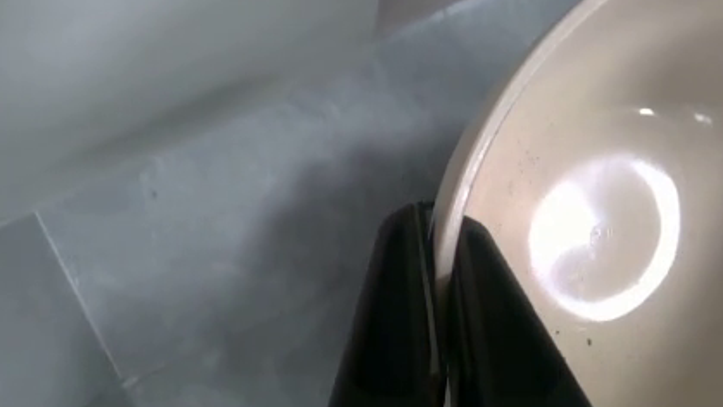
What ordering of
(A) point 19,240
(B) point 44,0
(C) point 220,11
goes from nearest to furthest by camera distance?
(B) point 44,0
(C) point 220,11
(A) point 19,240

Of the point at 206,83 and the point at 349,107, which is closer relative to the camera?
the point at 206,83

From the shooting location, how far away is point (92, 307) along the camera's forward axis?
0.705 metres

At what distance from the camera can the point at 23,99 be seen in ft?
1.014

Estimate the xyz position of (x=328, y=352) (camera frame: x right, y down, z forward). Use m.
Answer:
(-0.043, 0.196, 0.729)

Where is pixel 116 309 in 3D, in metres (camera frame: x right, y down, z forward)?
(-0.304, 0.133, 0.708)

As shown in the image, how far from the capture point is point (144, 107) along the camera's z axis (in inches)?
16.12

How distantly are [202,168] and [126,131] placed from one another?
0.264m

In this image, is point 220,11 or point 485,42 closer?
point 220,11

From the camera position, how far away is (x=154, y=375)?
0.719 m

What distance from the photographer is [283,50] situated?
17.00 inches

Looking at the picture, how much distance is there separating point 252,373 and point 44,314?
24.9cm

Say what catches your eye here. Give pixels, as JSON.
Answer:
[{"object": "cream bowl", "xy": [706, 281]}]

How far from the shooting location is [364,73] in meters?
0.709

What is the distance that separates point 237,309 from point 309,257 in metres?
0.114

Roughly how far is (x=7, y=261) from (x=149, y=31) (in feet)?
1.395

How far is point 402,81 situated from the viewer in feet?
2.347

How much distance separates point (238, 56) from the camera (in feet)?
1.296
